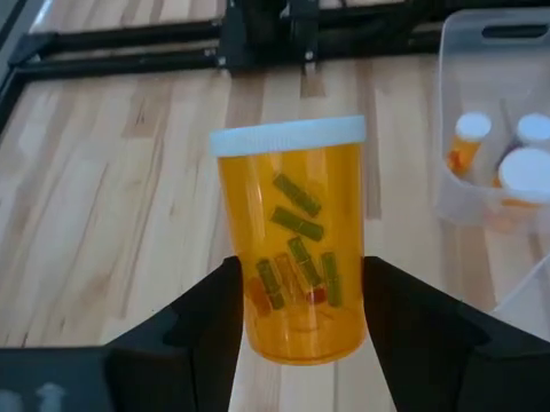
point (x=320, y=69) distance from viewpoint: 46.2 centimeters.
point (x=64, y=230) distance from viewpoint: 41.0 centimeters.
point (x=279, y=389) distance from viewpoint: 30.7 centimeters.
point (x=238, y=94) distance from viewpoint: 46.3 centimeters.
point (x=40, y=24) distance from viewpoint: 58.3 centimeters.
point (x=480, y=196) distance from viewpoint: 29.1 centimeters.
